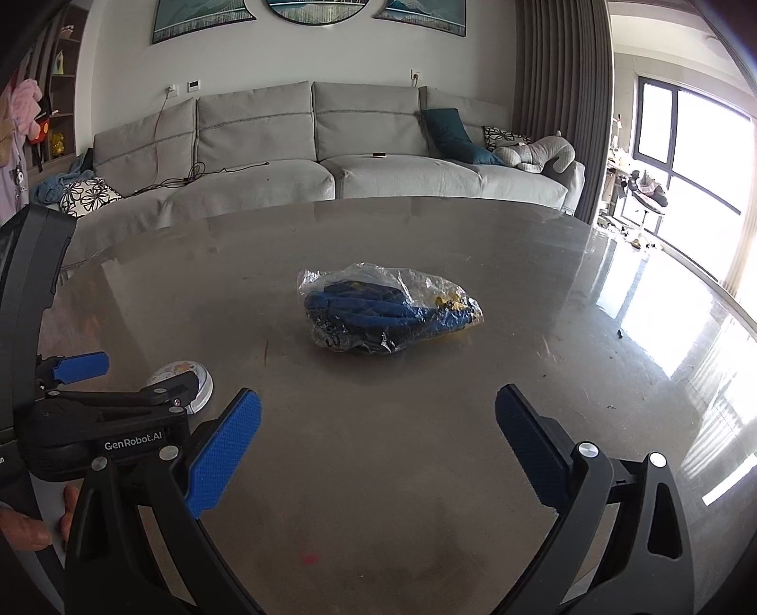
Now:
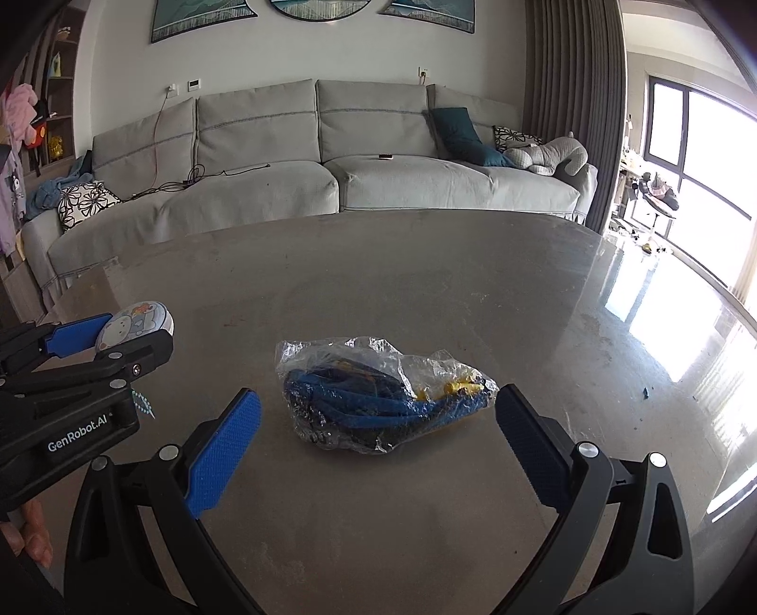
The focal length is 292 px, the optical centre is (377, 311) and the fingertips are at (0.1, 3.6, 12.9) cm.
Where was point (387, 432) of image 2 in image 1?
[391, 329]
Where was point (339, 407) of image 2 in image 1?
[352, 310]
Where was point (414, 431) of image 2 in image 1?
[413, 331]
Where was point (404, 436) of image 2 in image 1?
[405, 335]
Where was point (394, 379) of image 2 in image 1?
[395, 289]
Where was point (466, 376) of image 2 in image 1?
[453, 291]
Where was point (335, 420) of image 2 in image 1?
[348, 322]
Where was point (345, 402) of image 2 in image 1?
[356, 306]
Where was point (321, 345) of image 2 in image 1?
[334, 273]
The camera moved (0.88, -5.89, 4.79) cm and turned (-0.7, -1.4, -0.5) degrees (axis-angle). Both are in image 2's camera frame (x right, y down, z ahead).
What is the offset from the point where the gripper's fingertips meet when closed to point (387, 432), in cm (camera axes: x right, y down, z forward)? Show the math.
In image 1: (391, 329)
Lens distortion: too large to triangulate
Estimated depth ≈ 16.0 cm
Right of the camera ≈ 0.6 cm
Down from the camera ≈ 7.1 cm
From the fingertips = (right, down, depth) − fingertips = (0.6, 7.1, 16.0) − (0.1, 3.6, 12.9) = (0.5, 3.5, 3.1) cm
Would closing now pinch that exact spot? no
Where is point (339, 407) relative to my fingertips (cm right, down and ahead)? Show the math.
In image 1: (352, 310)
Lens distortion: small
Corrected for the turn = (352, 310) rotated by (0.7, 1.4, 0.5) degrees = (359, 306)
Shift in y = 306 − 407 = -101 px
Pixels from centre = 306 − 311 = -5 px
Depth = (focal length × move down − pixels from centre × move ahead) ÷ shift = (292 × (-5.89) − (-5) × 4.79) ÷ (-101) = (-1719.88 − (-23.95)) ÷ (-101) = -1695.93 ÷ (-101) = 16.8 cm
Right of the camera ≈ -2.2 cm
Down from the camera ≈ 5.8 cm
From the fingertips = (right, down, depth) − fingertips = (-2.2, 5.8, 16.8) − (0.1, 3.6, 12.9) = (-2.3, 2.2, 3.9) cm
Would closing now pinch that exact spot? no
